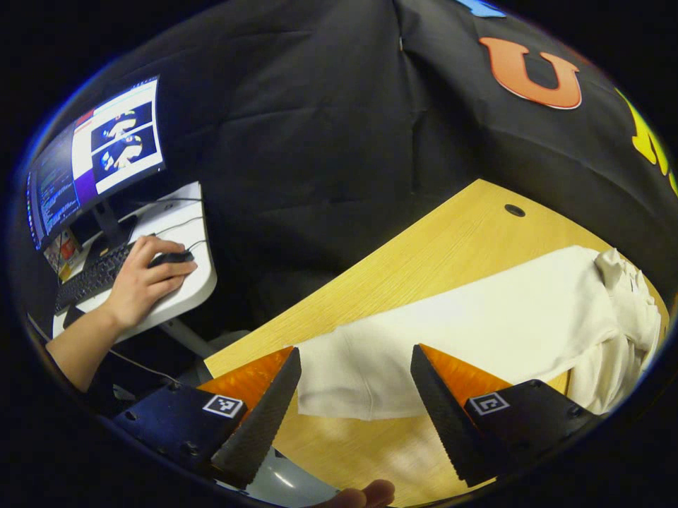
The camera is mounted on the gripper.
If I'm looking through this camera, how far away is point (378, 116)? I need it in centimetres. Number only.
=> 60.1
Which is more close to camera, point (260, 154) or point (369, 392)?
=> point (369, 392)
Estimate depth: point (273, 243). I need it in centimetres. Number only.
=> 82.8
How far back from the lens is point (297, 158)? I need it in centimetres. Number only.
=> 66.9
